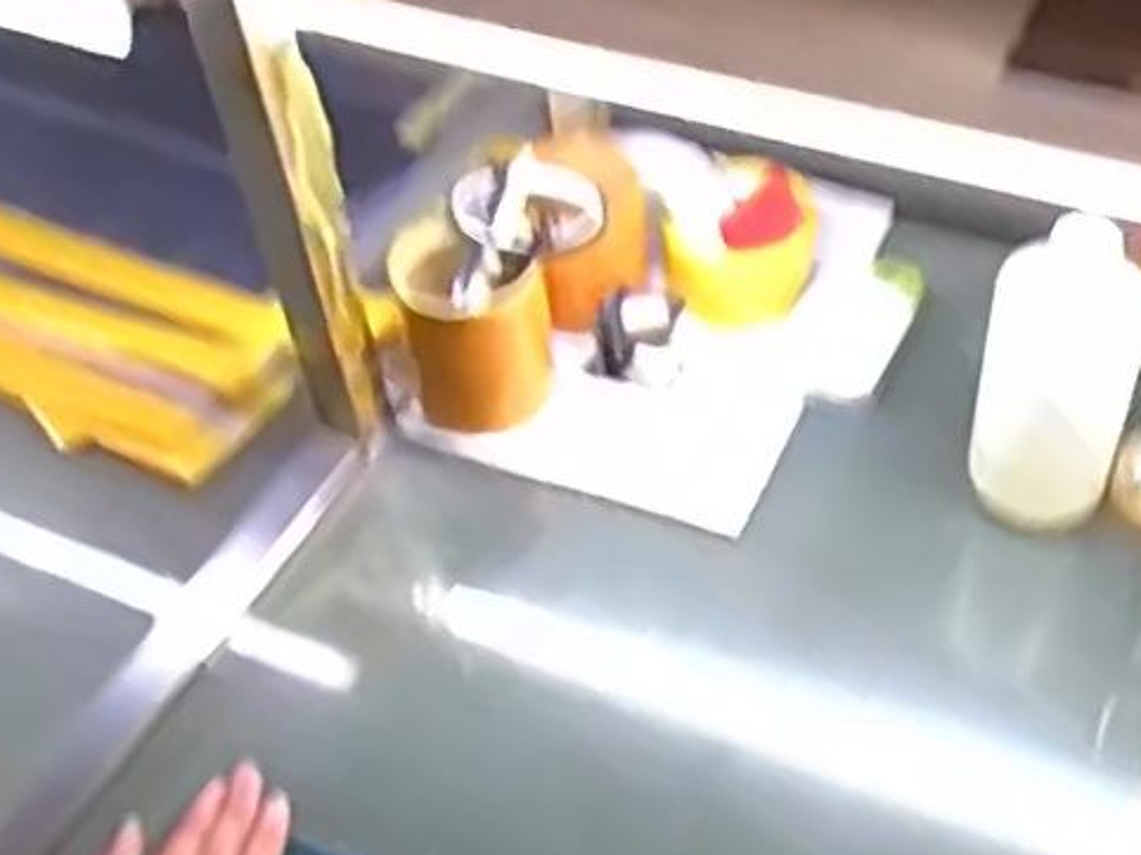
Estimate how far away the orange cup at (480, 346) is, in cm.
75.7
